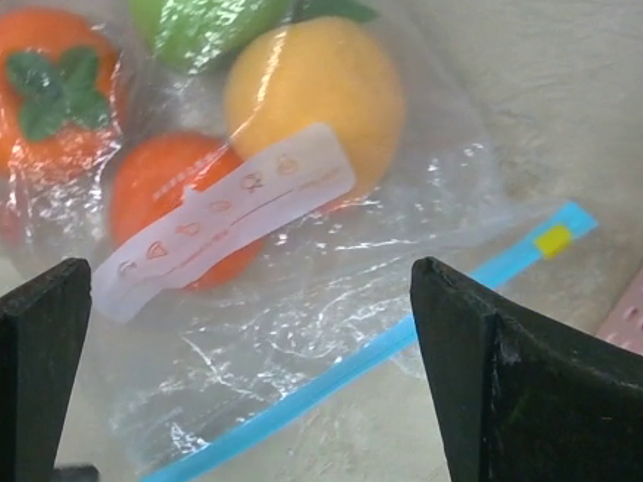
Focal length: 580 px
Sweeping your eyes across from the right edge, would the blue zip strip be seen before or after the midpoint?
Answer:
before
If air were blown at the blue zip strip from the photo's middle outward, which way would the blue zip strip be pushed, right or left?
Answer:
right
